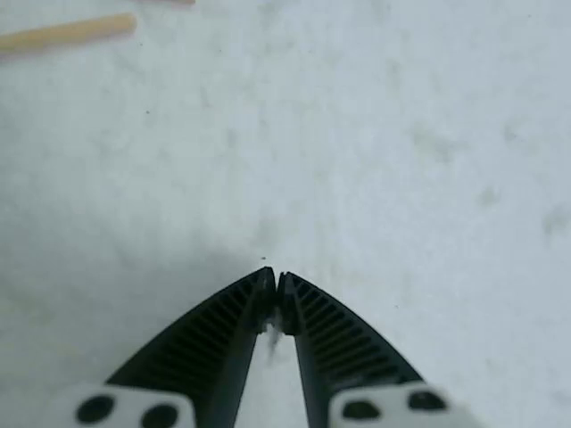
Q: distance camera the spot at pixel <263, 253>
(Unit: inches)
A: 6.3
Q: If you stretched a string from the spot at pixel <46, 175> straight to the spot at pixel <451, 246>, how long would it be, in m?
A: 0.165
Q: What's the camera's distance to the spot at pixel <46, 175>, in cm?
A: 14.3
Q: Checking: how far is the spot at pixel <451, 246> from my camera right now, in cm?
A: 18.0
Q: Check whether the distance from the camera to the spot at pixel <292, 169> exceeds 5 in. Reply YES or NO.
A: YES
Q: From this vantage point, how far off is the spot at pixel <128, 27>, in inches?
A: 6.0
